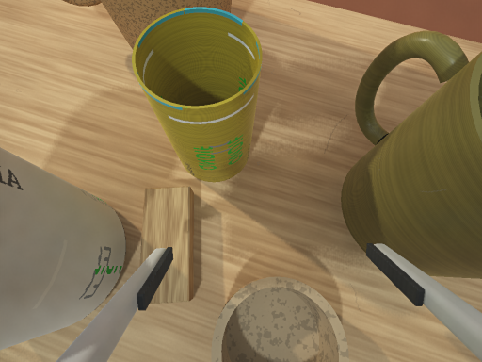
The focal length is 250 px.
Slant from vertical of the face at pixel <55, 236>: 0°
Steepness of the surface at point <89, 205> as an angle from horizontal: 90°
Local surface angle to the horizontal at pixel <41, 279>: 90°
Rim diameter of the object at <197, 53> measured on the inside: 1.8 in
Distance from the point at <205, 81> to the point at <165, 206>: 2.9 in
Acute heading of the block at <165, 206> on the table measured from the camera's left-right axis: 87°
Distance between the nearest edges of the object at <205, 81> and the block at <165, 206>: 0.4 in
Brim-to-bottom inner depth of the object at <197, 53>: 3.0 in
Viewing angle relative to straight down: 19°
